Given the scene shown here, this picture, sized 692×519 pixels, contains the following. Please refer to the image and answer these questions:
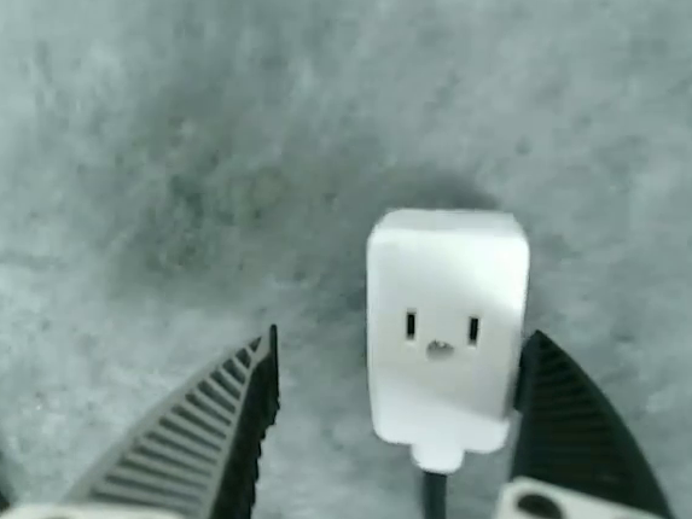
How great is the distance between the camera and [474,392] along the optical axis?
4.15 inches

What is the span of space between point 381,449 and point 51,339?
0.08 meters

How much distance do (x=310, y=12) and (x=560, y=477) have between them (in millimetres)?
91

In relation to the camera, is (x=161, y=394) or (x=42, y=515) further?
(x=161, y=394)

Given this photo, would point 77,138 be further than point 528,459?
Yes

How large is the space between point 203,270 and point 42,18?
6.0 centimetres

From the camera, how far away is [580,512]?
0.07m

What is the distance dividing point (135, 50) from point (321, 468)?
0.338 feet

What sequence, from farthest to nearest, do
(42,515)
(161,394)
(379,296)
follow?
(161,394)
(379,296)
(42,515)

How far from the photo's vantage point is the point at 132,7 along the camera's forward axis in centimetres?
10.6

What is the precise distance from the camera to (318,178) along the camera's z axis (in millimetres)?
115

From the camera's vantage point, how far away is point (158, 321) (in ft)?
0.41

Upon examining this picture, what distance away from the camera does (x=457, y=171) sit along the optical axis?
113 mm

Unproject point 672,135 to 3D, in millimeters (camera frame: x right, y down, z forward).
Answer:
(63, -24, 108)

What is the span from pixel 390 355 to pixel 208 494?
4.2 cm

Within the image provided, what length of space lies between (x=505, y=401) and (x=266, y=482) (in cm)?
6.5

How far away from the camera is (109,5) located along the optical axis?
0.346 feet

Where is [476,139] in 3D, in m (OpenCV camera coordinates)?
(0.026, -0.024, 0.111)

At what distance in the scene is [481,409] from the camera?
10.7 cm

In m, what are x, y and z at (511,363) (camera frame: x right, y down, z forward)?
(0.031, 0.019, 0.103)

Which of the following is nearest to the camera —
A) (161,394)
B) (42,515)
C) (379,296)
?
(42,515)

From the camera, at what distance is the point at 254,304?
0.12m

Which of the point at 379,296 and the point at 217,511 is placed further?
the point at 379,296
